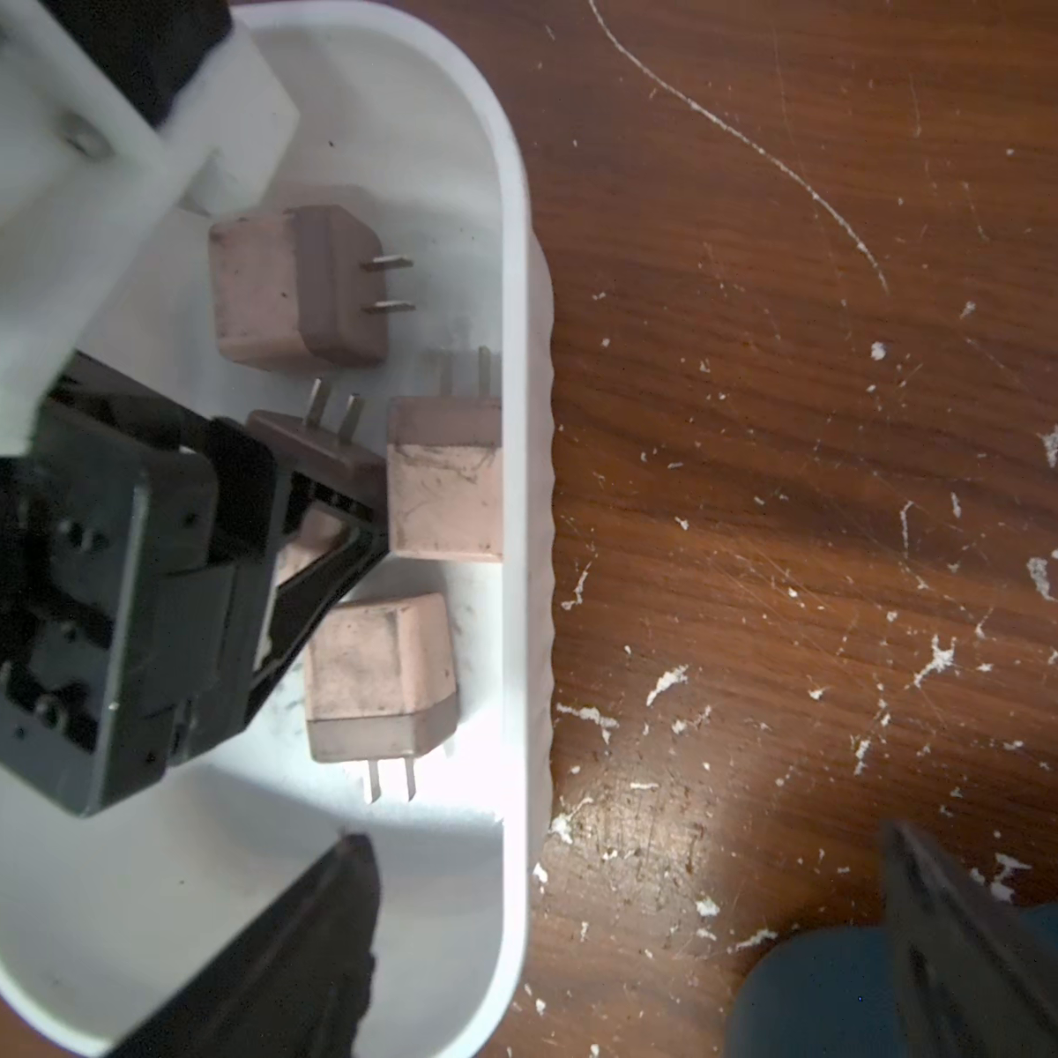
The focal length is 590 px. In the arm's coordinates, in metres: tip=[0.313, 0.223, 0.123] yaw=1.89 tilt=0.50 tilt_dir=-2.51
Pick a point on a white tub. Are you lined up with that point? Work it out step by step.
White tub: at (98, 905)
Spot straight below the gripper: (664, 698)
Offset right in the image ≈ -0.171 m
Offset up in the image ≈ -0.056 m
Image right, in the arm's axes = (cos(yaw), sin(yaw)) = (cos(1.89), sin(1.89)) = (-0.314, 0.949)
Image up, in the arm's axes = (-sin(yaw), cos(yaw)) = (-0.949, -0.314)
Move = offset right × image right + offset up × image up = -0.171 × (-0.314, 0.949) + (-0.056) × (-0.949, -0.314) = (0.107, -0.145) m
Goal = tip + move = (0.313, 0.223) + (0.107, -0.145) = (0.420, 0.078) m
Length of the move = √(0.107² + (-0.145)²) = 0.180 m
Lined up (within 0.02 m)? 0.180 ≥ 0.02, so no
